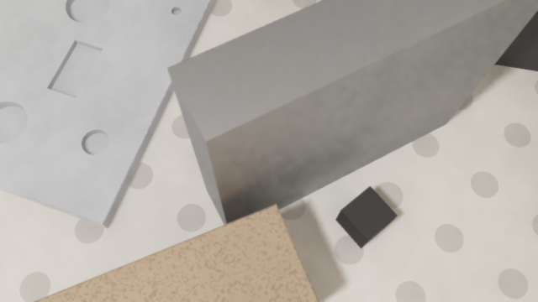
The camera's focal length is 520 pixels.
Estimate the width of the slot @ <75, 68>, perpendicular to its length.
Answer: around 2 cm
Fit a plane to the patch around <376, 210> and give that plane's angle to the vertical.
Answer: around 90 deg
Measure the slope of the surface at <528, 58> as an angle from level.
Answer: around 90 deg
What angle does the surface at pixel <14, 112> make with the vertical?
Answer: around 90 deg
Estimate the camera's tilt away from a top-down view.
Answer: around 22 deg
